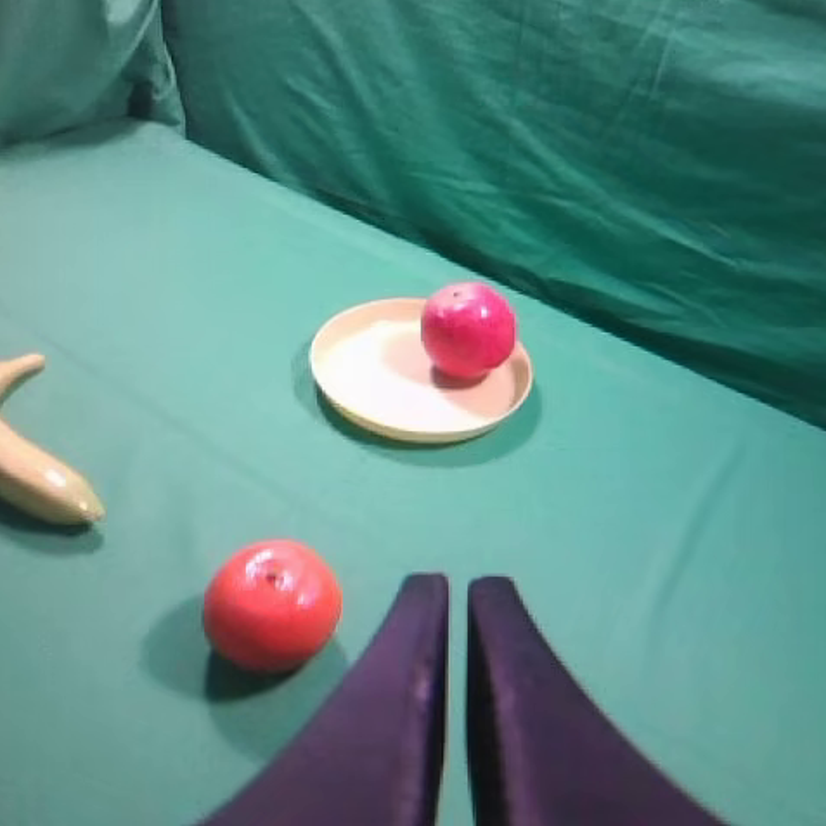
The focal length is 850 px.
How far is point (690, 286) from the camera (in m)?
0.787
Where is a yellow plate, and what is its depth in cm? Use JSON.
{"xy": [371, 362], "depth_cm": 73.5}
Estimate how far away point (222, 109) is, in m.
1.035
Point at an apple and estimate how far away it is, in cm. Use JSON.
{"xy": [274, 596], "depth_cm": 47.1}
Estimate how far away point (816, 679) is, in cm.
53.8
